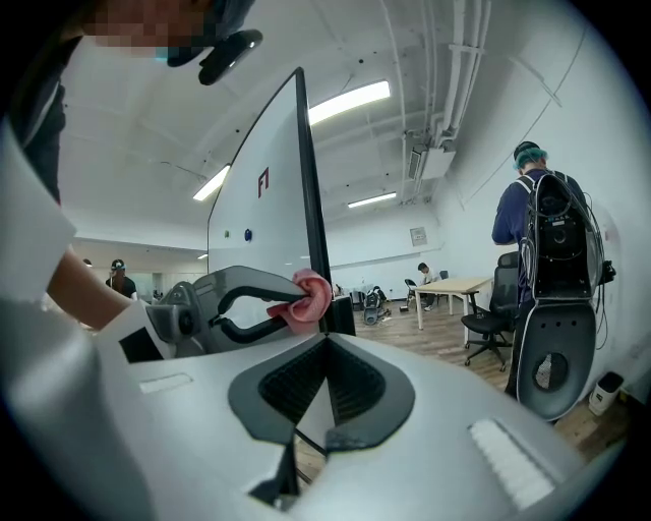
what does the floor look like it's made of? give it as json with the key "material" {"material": "wood"}
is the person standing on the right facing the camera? no, they have their back to it.
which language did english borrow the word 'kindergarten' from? german
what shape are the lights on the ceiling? long and rectangular
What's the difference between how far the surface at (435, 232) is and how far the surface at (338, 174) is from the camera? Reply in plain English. The distance from the camera to the surface at (435, 232) exceeds that to the surface at (338, 174) by 2.7 feet.
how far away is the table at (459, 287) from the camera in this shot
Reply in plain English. Measured from the camera, the table at (459, 287) is 5.6 feet away.
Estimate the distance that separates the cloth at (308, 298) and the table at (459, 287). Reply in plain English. The Euclidean distance from the cloth at (308, 298) to the table at (459, 287) measures 8.0 feet.
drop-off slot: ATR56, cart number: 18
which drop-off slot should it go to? it should go to slot ATR56.
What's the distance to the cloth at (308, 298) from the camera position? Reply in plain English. The cloth at (308, 298) appears at a camera distance of 0.5 feet.
